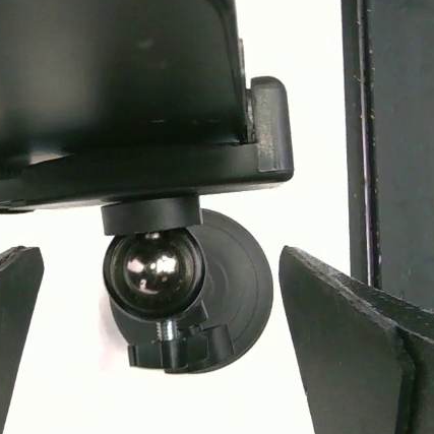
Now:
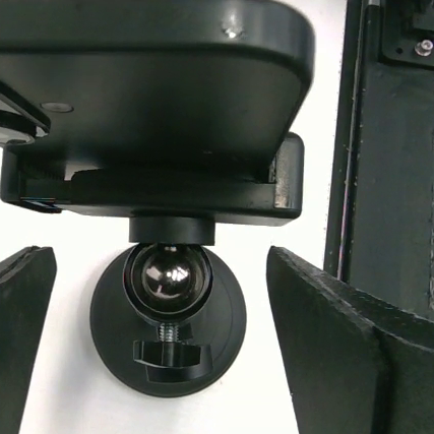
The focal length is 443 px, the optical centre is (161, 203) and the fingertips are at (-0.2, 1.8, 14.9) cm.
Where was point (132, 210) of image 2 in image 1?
[101, 199]
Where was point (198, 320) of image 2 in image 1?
[218, 296]
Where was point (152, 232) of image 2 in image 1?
[126, 221]
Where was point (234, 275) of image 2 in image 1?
[255, 242]
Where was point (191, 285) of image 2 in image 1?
[181, 274]
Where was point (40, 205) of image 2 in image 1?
[4, 208]
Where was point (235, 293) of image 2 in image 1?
[259, 260]
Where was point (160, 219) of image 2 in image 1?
[131, 205]
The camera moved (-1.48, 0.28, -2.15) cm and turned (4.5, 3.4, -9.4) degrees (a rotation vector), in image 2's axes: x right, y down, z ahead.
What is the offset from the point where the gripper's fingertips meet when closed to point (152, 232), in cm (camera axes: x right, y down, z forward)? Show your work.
In image 1: (126, 221)
Lens distortion: small
Corrected for the turn = (126, 221) rotated by (-4.5, -3.4, 9.4) degrees = (94, 248)
Parallax in x = 94 - 152 = -58 px
Pixels from centre = 94 - 161 = -67 px
Depth = (focal length * move right - pixels from centre * move ahead) / parallax = (443 * (-1.48) - (-67) * (-2.15)) / (-58) = (-655.64 - 144.05) / (-58) = -799.69 / (-58) = 13.8 cm
Right of the camera = (x - centre x) * depth / focal length = (152 - 161) * 13.8 / 443 = -0.3 cm
Down from the camera = (y - centre y) * depth / focal length = (232 - 203) * 13.8 / 443 = 0.9 cm
Offset = (right, down, depth) - fingertips = (-0.3, 0.9, 13.8) - (-0.2, 1.8, 14.9) = (-0.1, -0.9, -1.1) cm
Between the fingers? maybe
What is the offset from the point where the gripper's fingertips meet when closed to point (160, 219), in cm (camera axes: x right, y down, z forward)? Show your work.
In image 1: (131, 205)
Lens distortion: small
Corrected for the turn = (131, 205) rotated by (-4.5, -3.4, 9.4) degrees = (102, 233)
Parallax in x = 102 - 160 = -58 px
Pixels from centre = 102 - 161 = -59 px
Depth = (focal length * move right - pixels from centre * move ahead) / parallax = (443 * (-1.48) - (-59) * (-2.15)) / (-58) = (-655.64 - 126.85) / (-58) = -782.49 / (-58) = 13.5 cm
Right of the camera = (x - centre x) * depth / focal length = (160 - 161) * 13.5 / 443 = 0.0 cm
Down from the camera = (y - centre y) * depth / focal length = (219 - 203) * 13.5 / 443 = 0.5 cm
Offset = (right, down, depth) - fingertips = (0.0, 0.5, 13.5) - (-0.2, 1.8, 14.9) = (0.2, -1.3, -1.4) cm
Between the fingers? no
